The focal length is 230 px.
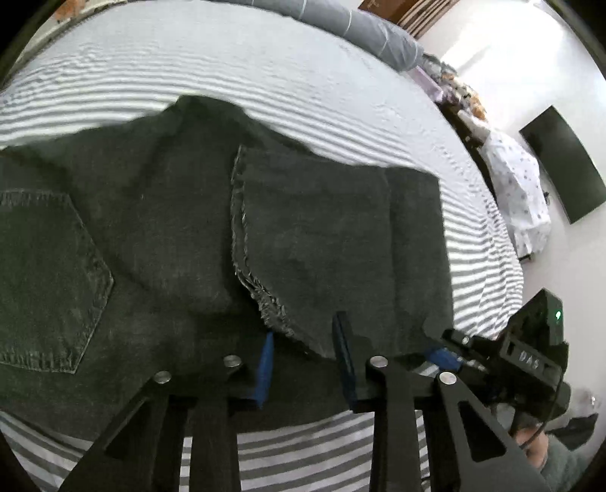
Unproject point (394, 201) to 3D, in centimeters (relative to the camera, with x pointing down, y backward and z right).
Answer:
(-4.9, -19.9, 8.4)

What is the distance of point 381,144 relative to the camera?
0.959ft

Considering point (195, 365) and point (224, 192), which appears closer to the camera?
point (195, 365)

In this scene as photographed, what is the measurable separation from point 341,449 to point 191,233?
19.1 cm

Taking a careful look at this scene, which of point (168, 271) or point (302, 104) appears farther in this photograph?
point (302, 104)

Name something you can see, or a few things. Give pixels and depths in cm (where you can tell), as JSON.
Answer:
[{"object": "grey bolster", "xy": [360, 27]}, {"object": "frayed hem", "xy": [242, 242], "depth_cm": 13.4}, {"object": "back pocket", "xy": [45, 280]}, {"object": "black screen", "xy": [564, 166]}]

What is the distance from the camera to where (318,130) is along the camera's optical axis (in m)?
0.231

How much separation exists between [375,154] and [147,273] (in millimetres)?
277

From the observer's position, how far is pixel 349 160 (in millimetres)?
235

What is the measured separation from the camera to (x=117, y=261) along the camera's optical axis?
9.7 centimetres

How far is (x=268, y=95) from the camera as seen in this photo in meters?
0.219

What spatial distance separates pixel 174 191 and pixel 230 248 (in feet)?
0.162

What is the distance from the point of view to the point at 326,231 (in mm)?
162

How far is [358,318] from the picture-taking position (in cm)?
15.4

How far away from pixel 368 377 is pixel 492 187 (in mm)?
1820

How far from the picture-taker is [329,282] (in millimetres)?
152

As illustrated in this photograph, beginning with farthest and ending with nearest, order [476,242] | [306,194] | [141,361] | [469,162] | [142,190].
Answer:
[469,162] > [476,242] > [306,194] > [142,190] > [141,361]

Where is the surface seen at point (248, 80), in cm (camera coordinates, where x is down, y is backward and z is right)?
(-20.8, -21.6, -6.6)
